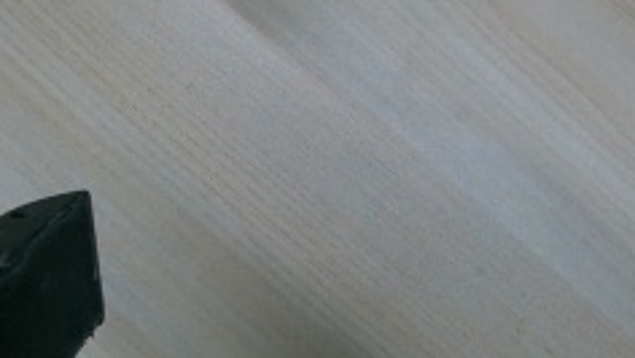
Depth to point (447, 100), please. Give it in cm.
16.5 centimeters
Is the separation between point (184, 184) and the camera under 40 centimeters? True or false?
true
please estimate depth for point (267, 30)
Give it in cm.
16.4 centimeters
